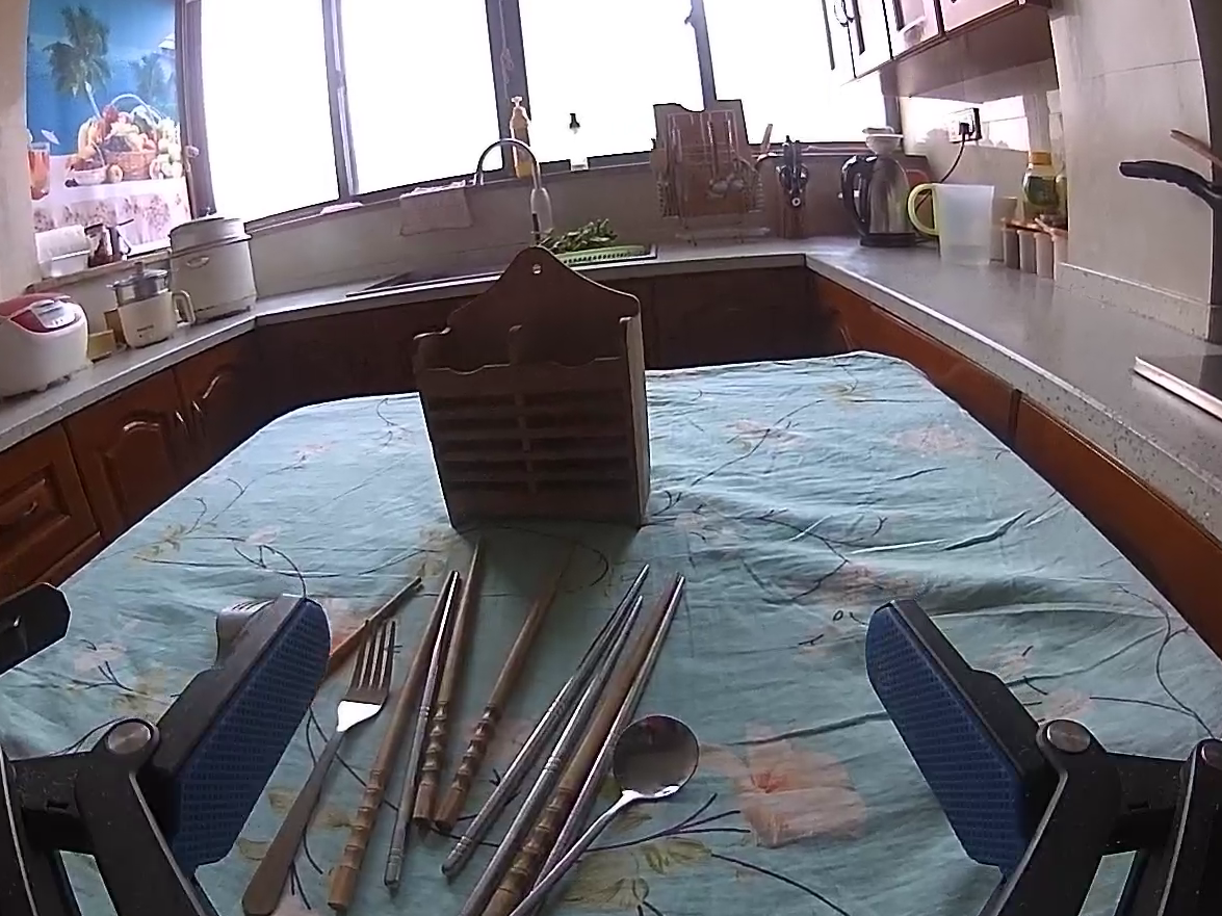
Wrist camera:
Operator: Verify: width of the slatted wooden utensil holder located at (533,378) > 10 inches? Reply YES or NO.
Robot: NO
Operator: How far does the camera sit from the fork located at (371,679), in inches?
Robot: That's 10.8 inches.
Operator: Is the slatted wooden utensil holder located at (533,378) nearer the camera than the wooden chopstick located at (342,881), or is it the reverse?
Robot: The wooden chopstick is in front.
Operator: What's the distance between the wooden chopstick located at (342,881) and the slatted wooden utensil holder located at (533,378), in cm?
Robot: About 28.3 centimetres, straight-line.
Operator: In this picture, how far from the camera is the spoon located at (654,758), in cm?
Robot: That's 21.4 centimetres.
